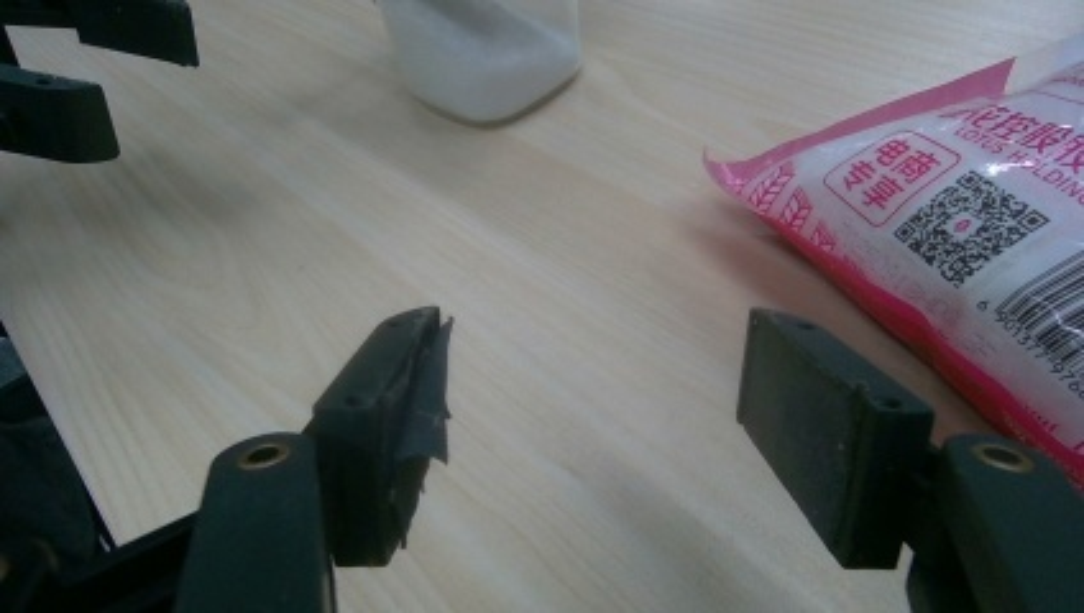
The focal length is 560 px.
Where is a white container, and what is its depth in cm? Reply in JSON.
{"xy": [487, 52], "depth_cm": 22.3}
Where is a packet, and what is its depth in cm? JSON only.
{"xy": [924, 197], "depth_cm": 13.3}
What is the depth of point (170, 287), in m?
0.207
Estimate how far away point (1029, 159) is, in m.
0.121
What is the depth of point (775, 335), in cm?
7.9
